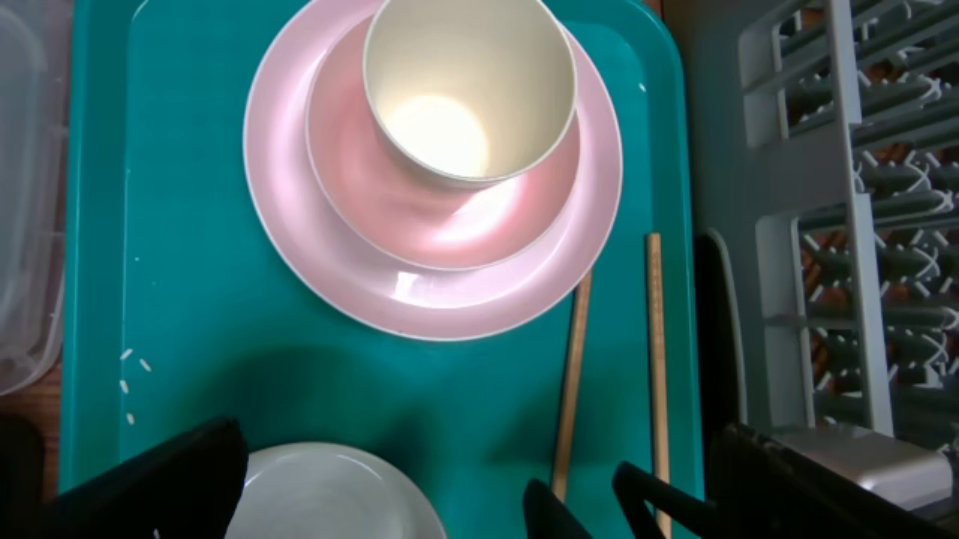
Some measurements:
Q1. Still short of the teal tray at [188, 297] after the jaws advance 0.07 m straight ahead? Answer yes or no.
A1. Yes

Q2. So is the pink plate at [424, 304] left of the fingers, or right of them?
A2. Left

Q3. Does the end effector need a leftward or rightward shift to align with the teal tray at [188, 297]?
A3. Left

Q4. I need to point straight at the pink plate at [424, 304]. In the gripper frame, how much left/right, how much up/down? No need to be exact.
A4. 3 cm to the left, 4 cm down

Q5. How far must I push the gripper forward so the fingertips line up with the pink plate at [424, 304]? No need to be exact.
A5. ~13 cm

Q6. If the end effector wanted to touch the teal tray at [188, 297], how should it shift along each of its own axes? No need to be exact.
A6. 14 cm to the left, 4 cm down, 13 cm forward

